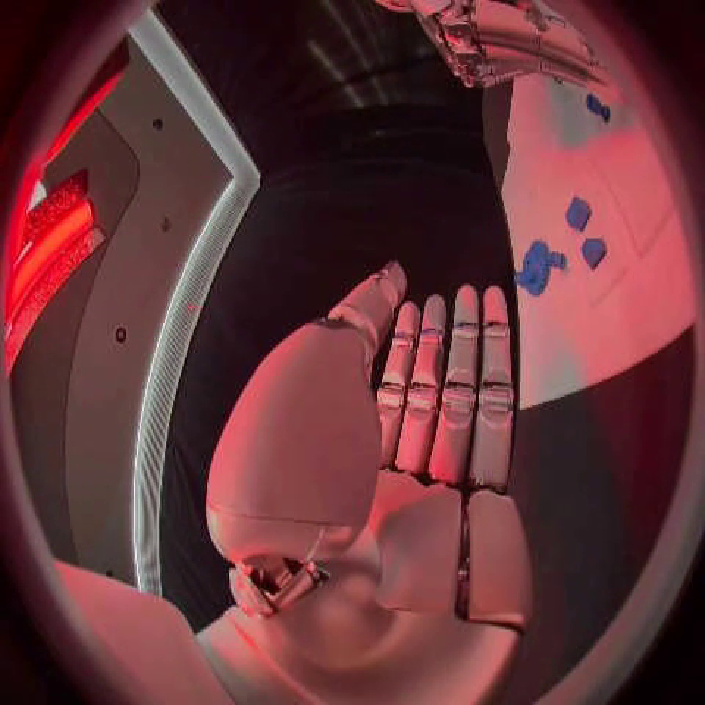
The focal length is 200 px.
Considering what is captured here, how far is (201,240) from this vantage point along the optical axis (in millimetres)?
1089

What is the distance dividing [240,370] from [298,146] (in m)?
1.467

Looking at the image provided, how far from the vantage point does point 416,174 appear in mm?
933

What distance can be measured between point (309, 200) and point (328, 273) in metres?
0.557

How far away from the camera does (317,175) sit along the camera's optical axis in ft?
3.872

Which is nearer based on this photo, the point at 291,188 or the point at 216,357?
the point at 216,357

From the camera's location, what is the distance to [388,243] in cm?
84.1

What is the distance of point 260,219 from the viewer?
48.22 inches

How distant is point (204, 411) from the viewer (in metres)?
0.896

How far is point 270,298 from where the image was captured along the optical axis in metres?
0.952

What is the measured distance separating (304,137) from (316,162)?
0.711 feet

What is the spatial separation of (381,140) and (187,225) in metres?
1.435

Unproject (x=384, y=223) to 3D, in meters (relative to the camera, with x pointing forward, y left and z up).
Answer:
(0.881, -0.148, 0.496)

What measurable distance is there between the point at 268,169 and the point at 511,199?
1947 millimetres

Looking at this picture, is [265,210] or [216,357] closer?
[216,357]

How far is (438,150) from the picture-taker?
3.043 feet

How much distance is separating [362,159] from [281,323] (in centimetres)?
103.7

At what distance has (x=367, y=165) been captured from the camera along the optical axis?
41.94 inches

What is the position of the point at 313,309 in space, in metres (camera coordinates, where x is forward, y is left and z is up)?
(0.857, 0.176, 0.151)

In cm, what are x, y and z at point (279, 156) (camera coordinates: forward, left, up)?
(133.3, 63.6, 135.1)
